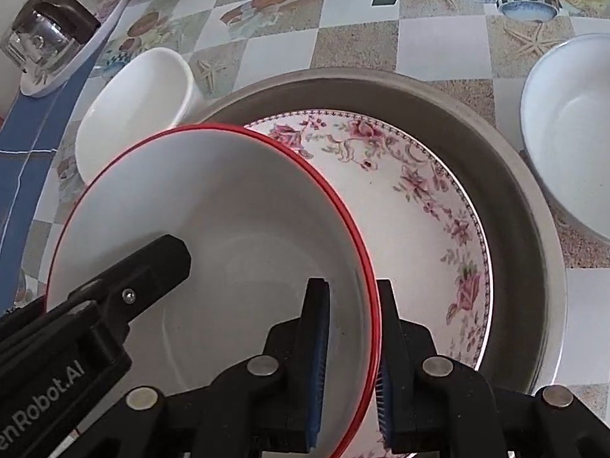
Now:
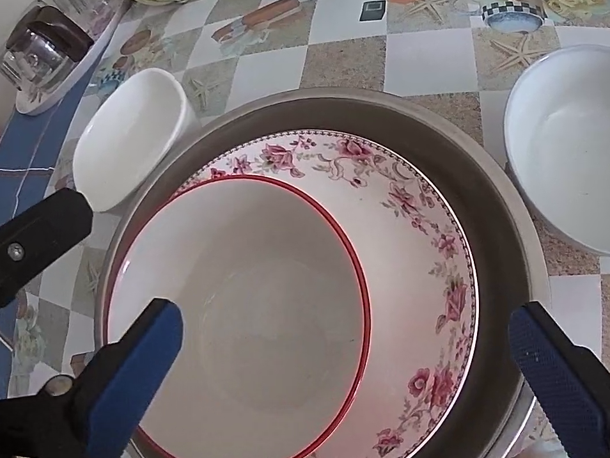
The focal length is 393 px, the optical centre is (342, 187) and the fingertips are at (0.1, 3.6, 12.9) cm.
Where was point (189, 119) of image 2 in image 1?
[195, 99]
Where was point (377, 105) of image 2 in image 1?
[390, 86]
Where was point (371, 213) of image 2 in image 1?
[381, 197]
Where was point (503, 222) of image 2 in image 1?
[518, 210]
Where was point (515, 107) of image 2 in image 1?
[532, 93]
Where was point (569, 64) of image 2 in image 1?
[586, 52]
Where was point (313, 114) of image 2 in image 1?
[324, 94]
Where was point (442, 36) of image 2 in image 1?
[456, 23]
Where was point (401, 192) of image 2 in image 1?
[414, 175]
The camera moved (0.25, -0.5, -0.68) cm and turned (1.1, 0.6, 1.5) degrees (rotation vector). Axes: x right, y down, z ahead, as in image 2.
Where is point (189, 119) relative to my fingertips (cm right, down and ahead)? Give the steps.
In image 1: (195, 99)
Lens distortion: small
Without the rotation = (195, 99) rotated by (-1.1, -0.6, -1.5) degrees = (189, 110)
Shift in y = 110 − 119 = -9 px, too small to triangulate
Depth ≈ 24.1 cm
Right of the camera ≈ -10.0 cm
Down from the camera ≈ -4.4 cm
From the fingertips = (right, down, depth) − fingertips = (-10.0, -4.4, 24.1) − (0.1, 3.6, 12.9) = (-10.1, -8.0, 11.2) cm
Is that point where the fingertips would close? no
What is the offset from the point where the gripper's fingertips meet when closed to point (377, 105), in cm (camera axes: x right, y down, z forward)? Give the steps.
In image 1: (390, 86)
Lens distortion: too large to triangulate
Depth ≈ 19.9 cm
Right of the camera = (x − centre x) × depth / focal length = (377 − 342) × 19.9 / 393 = 1.8 cm
Down from the camera = (y − centre y) × depth / focal length = (105 − 187) × 19.9 / 393 = -4.2 cm
From the fingertips = (right, down, depth) − fingertips = (1.8, -4.2, 19.9) − (0.1, 3.6, 12.9) = (1.7, -7.8, 7.0) cm
Is that point where the fingertips would close? no
